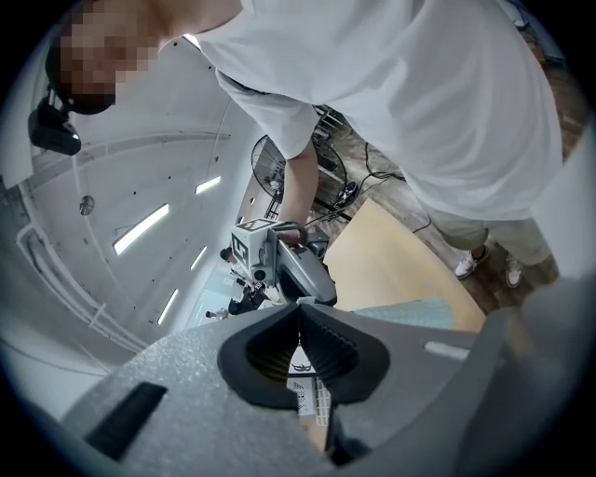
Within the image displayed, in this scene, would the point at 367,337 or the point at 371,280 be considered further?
the point at 371,280

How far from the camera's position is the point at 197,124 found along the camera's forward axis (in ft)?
7.930

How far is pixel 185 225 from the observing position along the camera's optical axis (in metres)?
4.232

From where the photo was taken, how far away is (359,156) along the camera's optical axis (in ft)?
8.730

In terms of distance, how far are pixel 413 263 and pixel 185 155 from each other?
455.8 cm

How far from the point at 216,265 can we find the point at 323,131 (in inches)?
274.48

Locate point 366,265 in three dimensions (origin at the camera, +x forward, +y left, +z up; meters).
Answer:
(0.498, -0.259, -0.118)

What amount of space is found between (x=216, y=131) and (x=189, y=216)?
2982 mm

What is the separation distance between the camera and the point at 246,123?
4.172 m

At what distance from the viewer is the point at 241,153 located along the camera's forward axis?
4.652m

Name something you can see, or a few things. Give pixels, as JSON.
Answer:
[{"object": "pouch fabric", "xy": [411, 311]}]

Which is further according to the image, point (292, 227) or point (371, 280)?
point (371, 280)

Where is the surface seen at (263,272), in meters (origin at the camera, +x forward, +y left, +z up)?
(0.213, 0.056, -0.059)

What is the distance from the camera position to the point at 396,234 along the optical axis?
42.6 centimetres

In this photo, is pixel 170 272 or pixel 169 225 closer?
pixel 169 225

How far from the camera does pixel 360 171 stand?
96.02 inches

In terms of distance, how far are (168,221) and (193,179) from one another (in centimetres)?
147.6

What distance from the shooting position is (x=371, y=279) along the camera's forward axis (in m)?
0.452
